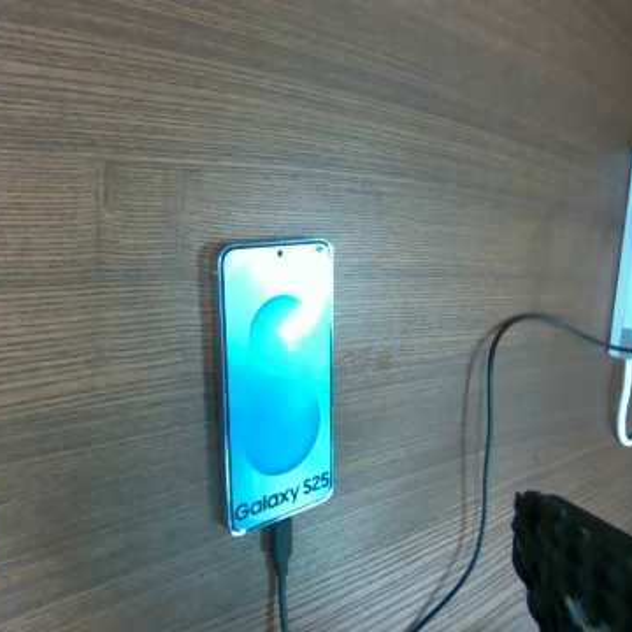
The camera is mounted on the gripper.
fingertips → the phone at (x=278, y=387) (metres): 0.192
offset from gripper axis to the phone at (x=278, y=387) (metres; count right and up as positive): [0.009, -0.086]
